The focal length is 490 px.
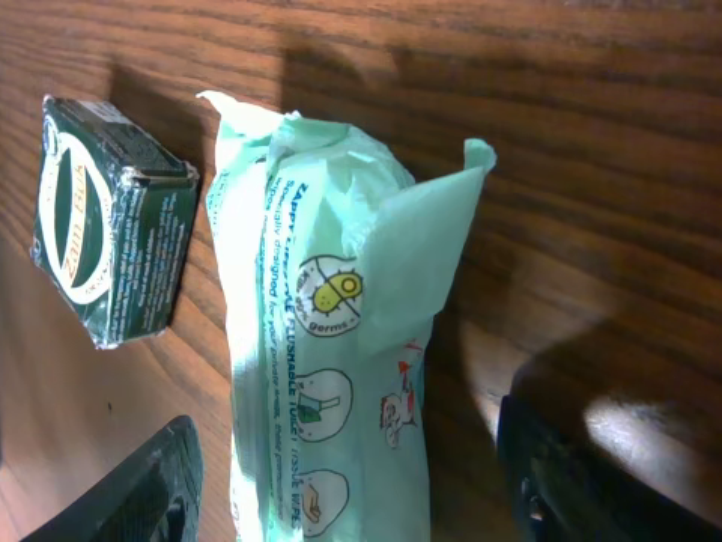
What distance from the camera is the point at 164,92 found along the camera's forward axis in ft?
0.496

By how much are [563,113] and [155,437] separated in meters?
0.087

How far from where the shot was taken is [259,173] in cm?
7.6

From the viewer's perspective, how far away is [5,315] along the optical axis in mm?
290

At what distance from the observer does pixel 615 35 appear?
77 mm

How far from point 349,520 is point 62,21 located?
0.211 meters

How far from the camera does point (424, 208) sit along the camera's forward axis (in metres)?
0.062

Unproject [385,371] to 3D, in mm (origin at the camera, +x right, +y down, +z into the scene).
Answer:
(4, 17, 81)

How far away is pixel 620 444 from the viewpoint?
0.086 meters

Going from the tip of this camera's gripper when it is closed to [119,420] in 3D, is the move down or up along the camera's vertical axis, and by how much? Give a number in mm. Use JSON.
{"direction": "down", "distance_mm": 32}

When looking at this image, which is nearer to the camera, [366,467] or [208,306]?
[366,467]

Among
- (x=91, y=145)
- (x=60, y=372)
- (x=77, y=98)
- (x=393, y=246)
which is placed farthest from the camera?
(x=60, y=372)

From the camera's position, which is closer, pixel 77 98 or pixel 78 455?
pixel 77 98

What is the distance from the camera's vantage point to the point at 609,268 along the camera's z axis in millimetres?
82

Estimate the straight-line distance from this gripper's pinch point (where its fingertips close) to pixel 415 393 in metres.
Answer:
0.019

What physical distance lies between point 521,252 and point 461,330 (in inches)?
0.81

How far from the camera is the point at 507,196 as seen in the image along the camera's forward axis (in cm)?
9.1

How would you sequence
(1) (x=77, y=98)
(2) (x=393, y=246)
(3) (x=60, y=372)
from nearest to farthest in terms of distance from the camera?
(2) (x=393, y=246)
(1) (x=77, y=98)
(3) (x=60, y=372)

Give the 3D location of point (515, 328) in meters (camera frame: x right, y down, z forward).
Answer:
(0.029, 0.011, 0.094)

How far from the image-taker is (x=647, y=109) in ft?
0.248

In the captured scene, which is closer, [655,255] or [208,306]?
[655,255]

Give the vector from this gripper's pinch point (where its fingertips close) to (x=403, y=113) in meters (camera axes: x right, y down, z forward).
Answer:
(0.013, -0.067, 0.006)

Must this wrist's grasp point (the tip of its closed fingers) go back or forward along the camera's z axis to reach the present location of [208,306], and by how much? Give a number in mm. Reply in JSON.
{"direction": "forward", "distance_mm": 60}

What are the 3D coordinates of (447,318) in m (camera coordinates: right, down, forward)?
(0.018, 0.010, 0.103)

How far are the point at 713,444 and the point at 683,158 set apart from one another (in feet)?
0.145

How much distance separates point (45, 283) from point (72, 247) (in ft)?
0.346

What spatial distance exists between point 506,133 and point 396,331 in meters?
0.042
